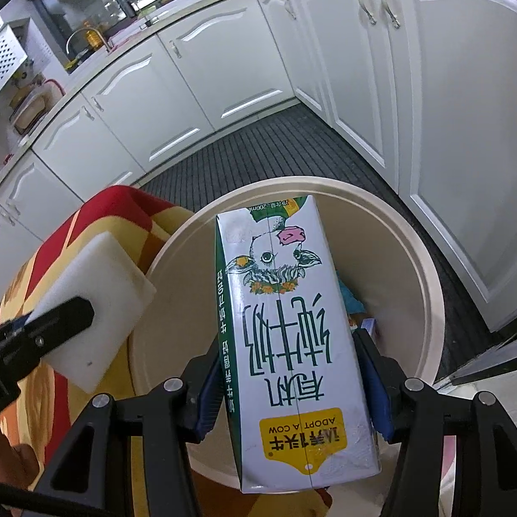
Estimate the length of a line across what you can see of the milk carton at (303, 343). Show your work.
Real size ≈ 4.7 cm
Edges: (220, 359), (352, 334)
Size in the image = sqrt((352 - 220)^2 + (359 - 334)^2) = 134 px
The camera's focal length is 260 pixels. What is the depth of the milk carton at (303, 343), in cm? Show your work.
Depth = focal length * real size / size in the image = 260 * 4.7 / 134 = 9.1 cm
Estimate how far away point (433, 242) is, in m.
0.592
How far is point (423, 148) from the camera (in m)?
0.437
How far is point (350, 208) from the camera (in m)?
0.219
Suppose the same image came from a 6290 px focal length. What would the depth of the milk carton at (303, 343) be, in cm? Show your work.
Depth = focal length * real size / size in the image = 6290 * 4.7 / 134 = 220.6 cm
